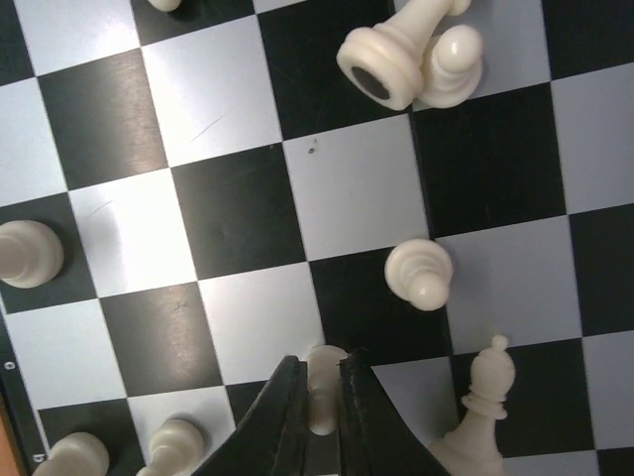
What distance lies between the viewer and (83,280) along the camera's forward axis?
4.40 inches

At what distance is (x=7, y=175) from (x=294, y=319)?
92mm

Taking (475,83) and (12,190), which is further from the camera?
(12,190)

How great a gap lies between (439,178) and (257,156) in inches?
1.82

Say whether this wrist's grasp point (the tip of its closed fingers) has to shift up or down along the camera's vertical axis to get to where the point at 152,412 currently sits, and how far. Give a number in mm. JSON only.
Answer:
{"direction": "down", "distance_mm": 19}

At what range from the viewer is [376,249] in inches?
3.93

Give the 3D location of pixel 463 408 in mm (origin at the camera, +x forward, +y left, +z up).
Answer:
(103, -39, -46)

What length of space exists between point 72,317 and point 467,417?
0.114m

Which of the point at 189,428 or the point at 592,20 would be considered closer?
the point at 592,20

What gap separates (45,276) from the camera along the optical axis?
0.109 metres

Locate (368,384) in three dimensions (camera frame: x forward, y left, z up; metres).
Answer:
(0.071, -0.009, -0.027)

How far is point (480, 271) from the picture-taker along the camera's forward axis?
0.320 ft

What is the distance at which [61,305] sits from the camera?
11.4cm

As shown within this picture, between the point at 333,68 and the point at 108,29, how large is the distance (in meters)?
0.060

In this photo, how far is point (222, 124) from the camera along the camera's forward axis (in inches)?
3.94

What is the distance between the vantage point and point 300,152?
0.323ft

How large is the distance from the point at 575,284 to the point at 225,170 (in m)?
0.093

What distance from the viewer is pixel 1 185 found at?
0.111 meters

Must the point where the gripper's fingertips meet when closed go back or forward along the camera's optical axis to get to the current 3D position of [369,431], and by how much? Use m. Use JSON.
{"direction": "back", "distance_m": 0.039}

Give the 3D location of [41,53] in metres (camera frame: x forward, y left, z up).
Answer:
(0.103, 0.074, 0.050)

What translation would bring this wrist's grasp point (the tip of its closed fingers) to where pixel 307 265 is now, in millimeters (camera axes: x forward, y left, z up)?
(7, 4, 26)

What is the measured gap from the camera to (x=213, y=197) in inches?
4.06

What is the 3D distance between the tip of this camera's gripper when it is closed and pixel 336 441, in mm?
29
